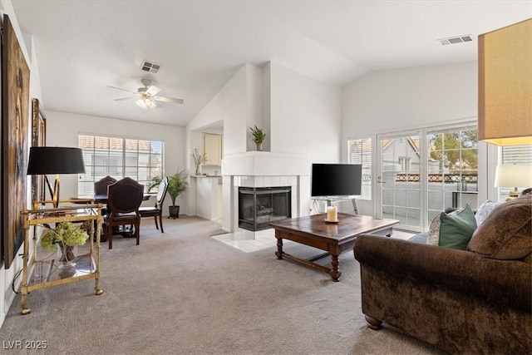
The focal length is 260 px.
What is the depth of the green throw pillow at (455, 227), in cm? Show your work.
Edge pixels: (466, 204), (466, 249)
Actual span ≈ 26.9 cm
Apparent span = 249 − 204 = 45 px
Depth = focal length × actual span / apparent span = 260 × 26.9 / 45 = 155.4 cm
